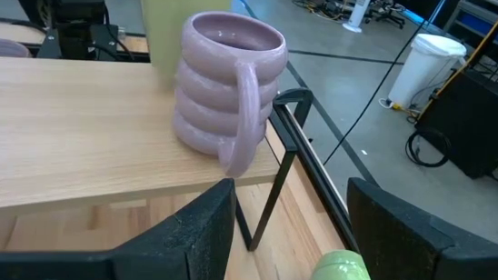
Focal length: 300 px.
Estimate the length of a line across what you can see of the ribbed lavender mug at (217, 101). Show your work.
Real size ≈ 12.2 cm
Edge pixels: (202, 152), (243, 16)
Size in the image = √((243 − 202)² + (152 − 16)²) = 142 px
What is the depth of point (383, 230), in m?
0.080
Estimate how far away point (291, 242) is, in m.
0.389
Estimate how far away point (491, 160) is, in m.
2.072
